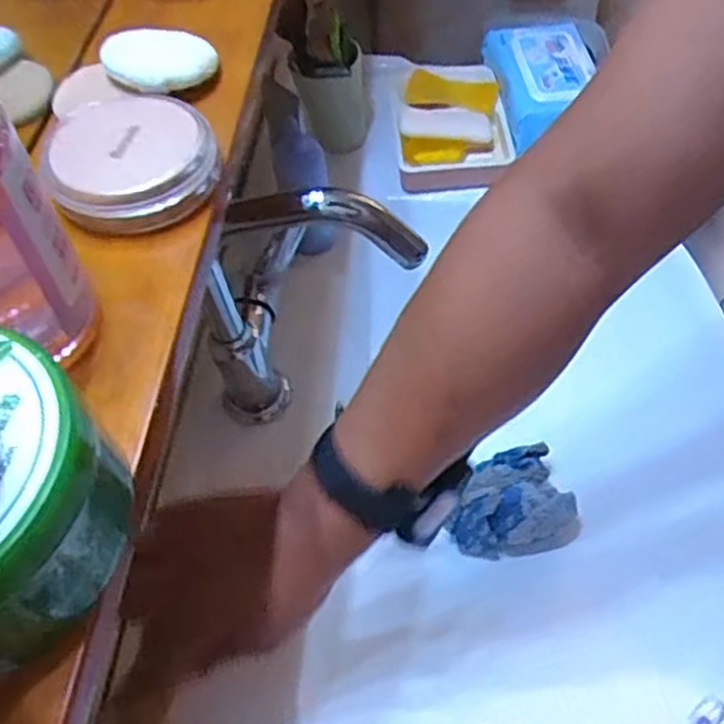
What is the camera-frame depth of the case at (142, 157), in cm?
32.4
